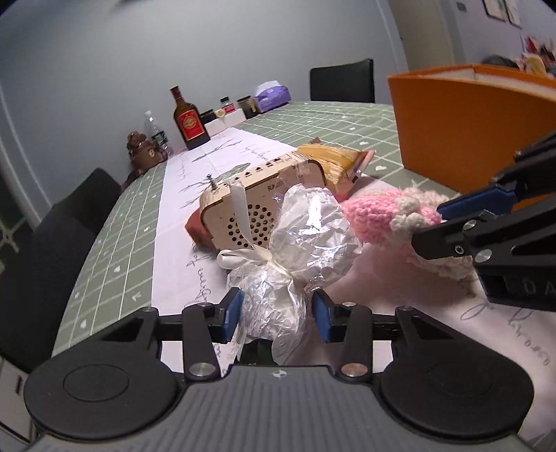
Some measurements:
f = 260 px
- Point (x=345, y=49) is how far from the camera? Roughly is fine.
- 1092 mm.
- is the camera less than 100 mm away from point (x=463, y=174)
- No.
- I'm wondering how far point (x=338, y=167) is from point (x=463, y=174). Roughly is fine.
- 138 mm.
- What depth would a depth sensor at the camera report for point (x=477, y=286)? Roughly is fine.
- 139 mm.
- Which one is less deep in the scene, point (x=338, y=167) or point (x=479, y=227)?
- Point (x=479, y=227).
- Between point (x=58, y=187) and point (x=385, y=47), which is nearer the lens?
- Point (x=58, y=187).
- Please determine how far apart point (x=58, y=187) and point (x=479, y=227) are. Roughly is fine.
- 1367 mm.
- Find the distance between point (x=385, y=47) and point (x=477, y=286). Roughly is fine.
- 1601 mm.
